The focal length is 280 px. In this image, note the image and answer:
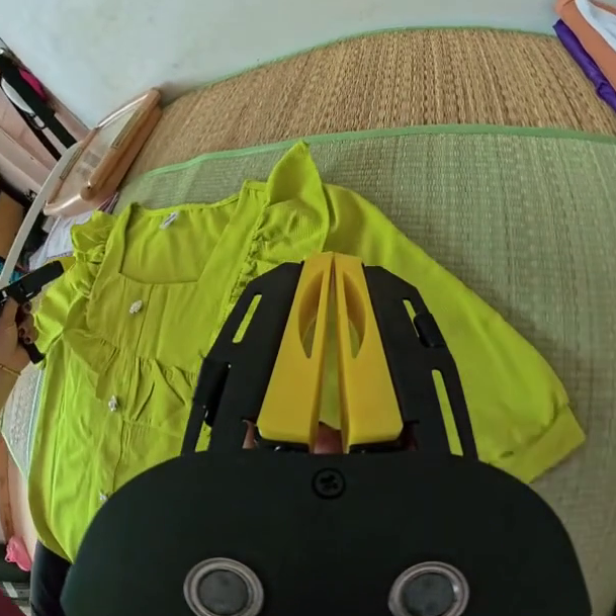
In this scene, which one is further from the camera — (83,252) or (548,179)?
(83,252)

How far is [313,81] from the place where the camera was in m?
0.40

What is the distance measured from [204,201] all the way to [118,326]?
0.24 metres

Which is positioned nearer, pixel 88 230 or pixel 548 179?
pixel 548 179

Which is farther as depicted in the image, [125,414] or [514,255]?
[125,414]

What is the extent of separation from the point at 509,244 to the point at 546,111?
22.4 centimetres

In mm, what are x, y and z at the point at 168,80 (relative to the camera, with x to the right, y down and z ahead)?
(-414, -617, 579)

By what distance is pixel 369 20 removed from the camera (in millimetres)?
360

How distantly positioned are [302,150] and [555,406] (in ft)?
1.11

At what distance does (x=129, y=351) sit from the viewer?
0.37 meters

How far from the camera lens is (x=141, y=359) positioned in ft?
1.17

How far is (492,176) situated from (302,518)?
1.080ft

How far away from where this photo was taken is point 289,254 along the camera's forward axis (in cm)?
28.0

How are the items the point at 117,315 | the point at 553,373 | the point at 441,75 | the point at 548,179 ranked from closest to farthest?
the point at 553,373 < the point at 548,179 < the point at 441,75 < the point at 117,315

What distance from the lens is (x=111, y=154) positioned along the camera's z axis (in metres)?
0.52

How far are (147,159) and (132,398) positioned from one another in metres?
0.54

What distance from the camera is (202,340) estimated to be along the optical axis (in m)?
0.32

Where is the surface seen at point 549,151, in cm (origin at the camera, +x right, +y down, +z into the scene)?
(27.7, -17.0, 21.6)

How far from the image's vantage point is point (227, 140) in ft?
1.43

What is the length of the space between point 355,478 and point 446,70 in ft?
1.64

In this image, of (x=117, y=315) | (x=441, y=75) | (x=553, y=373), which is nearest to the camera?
(x=553, y=373)

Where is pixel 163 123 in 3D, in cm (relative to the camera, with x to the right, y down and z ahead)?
(-40.0, -47.1, 60.0)

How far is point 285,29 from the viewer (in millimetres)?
413
